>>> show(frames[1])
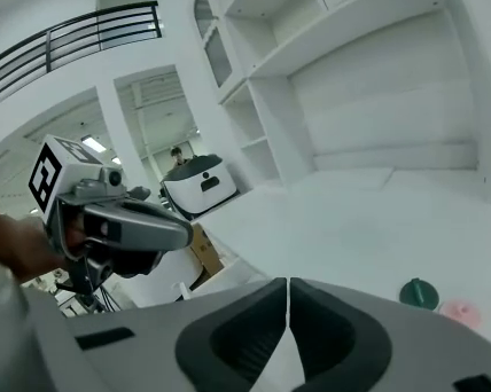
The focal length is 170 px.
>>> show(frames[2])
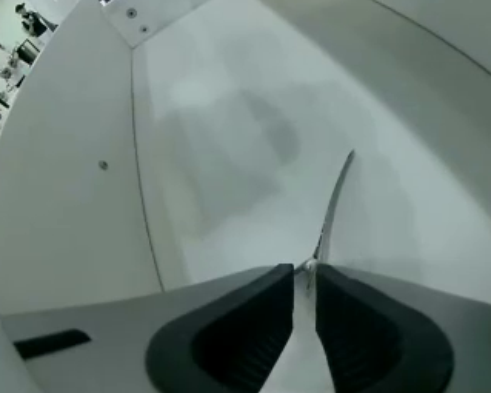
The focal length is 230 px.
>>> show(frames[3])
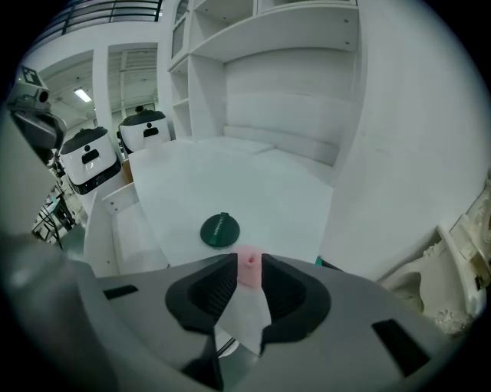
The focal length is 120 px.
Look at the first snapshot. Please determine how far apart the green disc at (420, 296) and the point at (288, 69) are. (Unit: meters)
0.850 m or so.
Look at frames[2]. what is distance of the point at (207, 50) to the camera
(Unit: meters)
0.234 m or so.
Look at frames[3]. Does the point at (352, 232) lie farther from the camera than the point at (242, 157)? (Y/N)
Y
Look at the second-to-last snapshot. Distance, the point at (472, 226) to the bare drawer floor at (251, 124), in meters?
I get 0.163 m.
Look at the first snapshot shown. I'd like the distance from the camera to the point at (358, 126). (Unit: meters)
Looks like 0.560 m.
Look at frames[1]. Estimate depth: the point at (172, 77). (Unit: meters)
The depth is 2.402 m.
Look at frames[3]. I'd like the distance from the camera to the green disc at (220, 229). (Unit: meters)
0.150 m.
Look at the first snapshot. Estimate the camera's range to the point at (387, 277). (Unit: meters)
Roughly 0.198 m.
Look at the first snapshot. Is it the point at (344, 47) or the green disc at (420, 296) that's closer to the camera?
The closer one is the green disc at (420, 296).
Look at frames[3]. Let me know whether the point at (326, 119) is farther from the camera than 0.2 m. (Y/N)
Y
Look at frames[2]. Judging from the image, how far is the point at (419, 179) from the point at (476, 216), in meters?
Roughly 0.040 m.
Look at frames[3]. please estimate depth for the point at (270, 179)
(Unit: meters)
Close to 0.293 m.
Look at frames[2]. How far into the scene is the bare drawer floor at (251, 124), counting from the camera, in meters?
Around 0.173 m.
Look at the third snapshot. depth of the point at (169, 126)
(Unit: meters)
1.235 m.
